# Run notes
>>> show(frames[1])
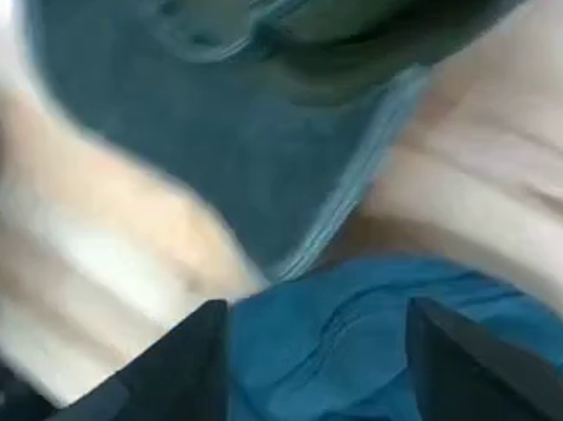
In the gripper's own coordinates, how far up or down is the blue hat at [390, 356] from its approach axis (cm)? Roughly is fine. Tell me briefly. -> Move 7 centimetres down.
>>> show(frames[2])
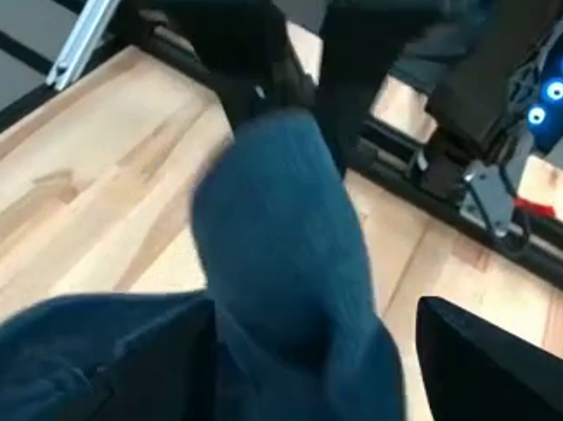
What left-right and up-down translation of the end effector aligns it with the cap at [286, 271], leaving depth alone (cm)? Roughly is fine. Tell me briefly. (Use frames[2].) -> The move is 1 centimetre to the left and 2 centimetres up.
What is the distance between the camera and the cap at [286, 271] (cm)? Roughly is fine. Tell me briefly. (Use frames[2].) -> Close to 9 centimetres.
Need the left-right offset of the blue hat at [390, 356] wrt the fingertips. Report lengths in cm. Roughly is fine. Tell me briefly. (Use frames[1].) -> 4 centimetres to the right, roughly.
